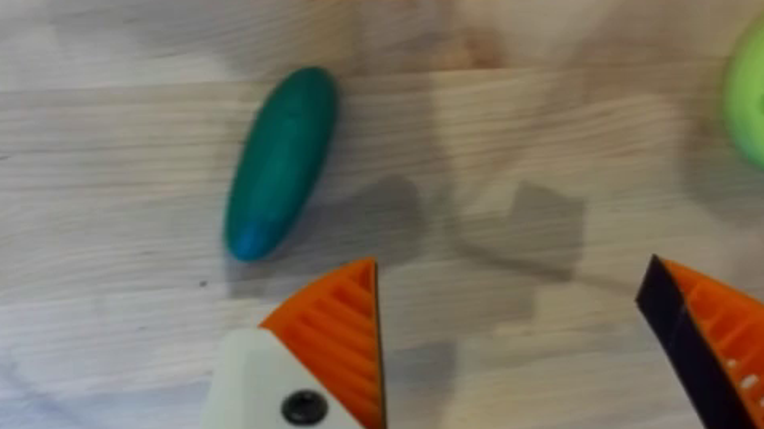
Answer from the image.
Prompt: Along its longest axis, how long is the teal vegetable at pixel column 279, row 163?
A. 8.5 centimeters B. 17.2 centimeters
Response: A

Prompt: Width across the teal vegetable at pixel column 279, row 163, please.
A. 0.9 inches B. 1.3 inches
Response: B

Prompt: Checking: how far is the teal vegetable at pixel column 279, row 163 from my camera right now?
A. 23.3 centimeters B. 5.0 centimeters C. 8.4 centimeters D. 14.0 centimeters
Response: A

